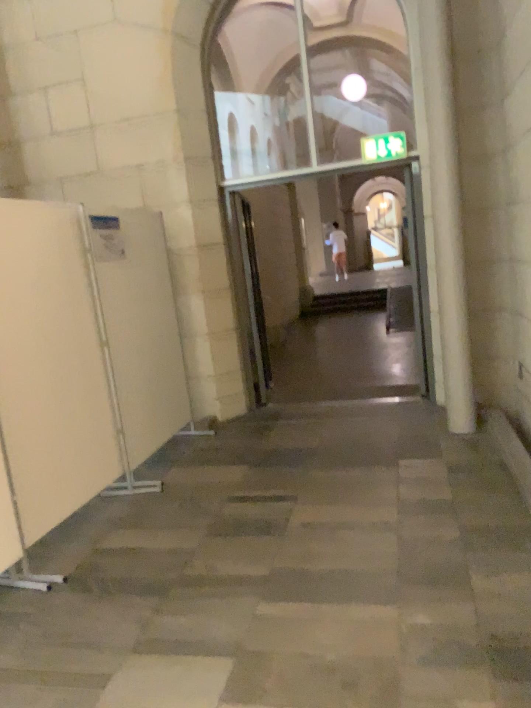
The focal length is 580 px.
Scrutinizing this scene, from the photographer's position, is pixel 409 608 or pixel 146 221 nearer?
pixel 409 608

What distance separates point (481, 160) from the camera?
4.55 metres

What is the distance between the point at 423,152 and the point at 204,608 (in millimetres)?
3308

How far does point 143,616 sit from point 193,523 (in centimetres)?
88

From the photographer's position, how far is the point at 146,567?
292cm

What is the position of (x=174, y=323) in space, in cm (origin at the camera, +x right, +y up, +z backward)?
(-79, 24, -496)

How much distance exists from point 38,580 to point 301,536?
133 cm

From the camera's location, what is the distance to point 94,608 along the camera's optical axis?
261 cm

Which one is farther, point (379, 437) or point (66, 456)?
point (379, 437)

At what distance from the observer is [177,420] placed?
4891 millimetres

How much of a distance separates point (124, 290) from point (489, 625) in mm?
3045

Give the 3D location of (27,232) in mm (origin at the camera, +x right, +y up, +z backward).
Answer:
(-1318, 660, -3199)

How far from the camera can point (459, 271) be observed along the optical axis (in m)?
4.26

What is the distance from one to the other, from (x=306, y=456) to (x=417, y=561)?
1611 mm

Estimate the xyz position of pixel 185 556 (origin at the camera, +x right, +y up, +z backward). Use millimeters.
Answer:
(-420, -1054, -2996)

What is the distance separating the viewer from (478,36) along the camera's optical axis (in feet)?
12.8

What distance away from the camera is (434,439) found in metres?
4.28

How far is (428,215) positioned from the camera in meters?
4.21

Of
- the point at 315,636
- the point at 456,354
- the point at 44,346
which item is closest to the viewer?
the point at 315,636

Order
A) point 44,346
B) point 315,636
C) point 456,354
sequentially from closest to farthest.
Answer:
point 315,636, point 44,346, point 456,354

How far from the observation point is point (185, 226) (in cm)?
500

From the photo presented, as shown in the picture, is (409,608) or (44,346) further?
(44,346)

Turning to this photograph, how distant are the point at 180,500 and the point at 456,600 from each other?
1884 mm
